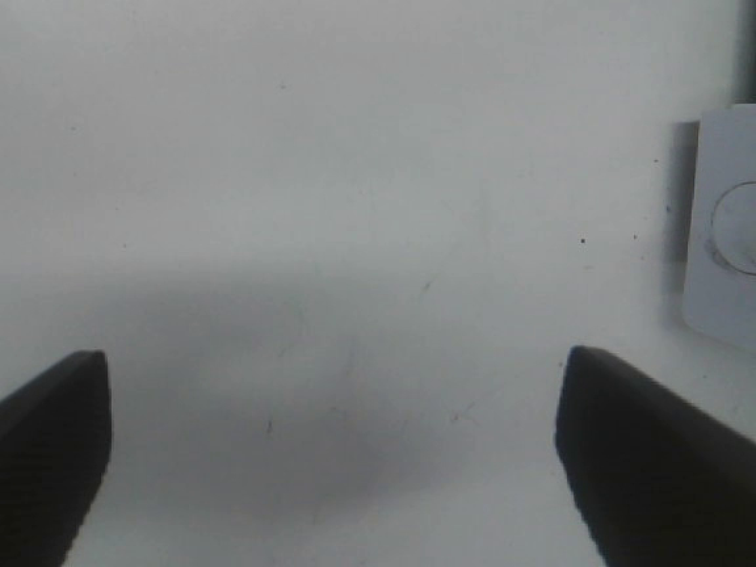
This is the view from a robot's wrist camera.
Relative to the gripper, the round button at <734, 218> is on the right.
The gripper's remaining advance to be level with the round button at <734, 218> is 6 in.
